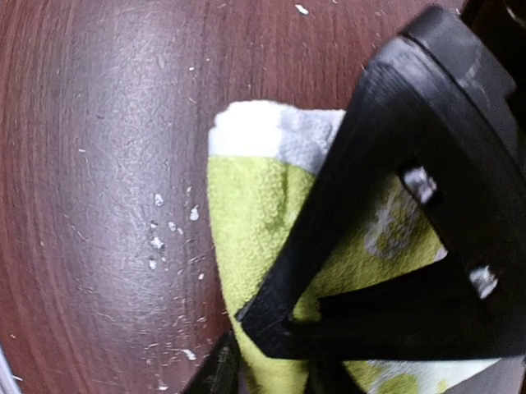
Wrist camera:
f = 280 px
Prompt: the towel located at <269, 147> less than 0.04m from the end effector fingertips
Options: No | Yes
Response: No

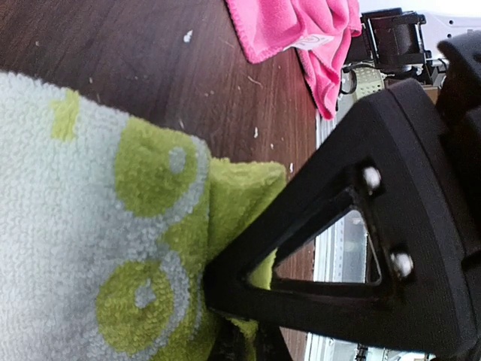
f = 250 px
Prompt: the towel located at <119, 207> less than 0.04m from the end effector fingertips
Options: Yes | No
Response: No

